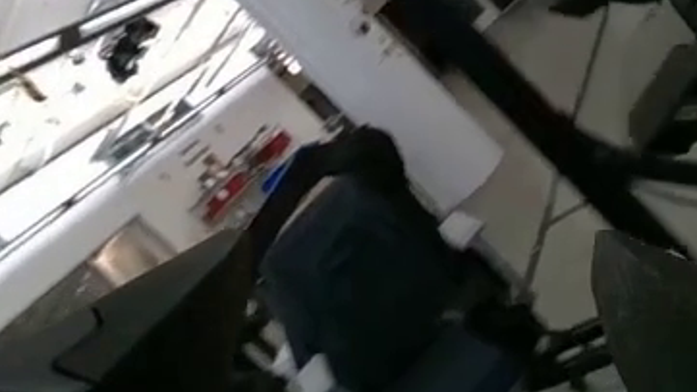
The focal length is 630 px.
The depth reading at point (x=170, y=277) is 0.3 feet.
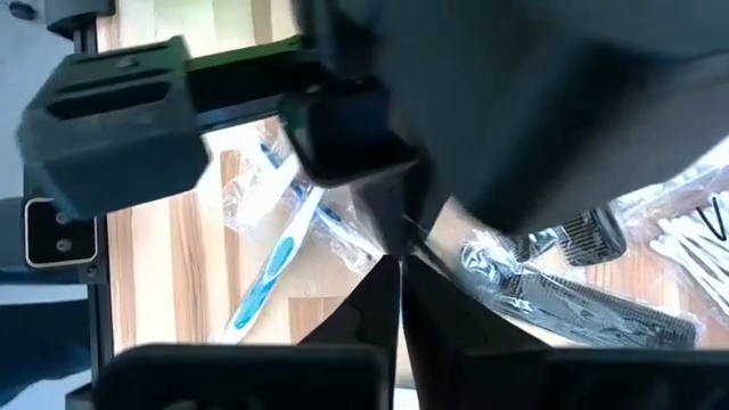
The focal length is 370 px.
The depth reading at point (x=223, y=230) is 0.8 feet.
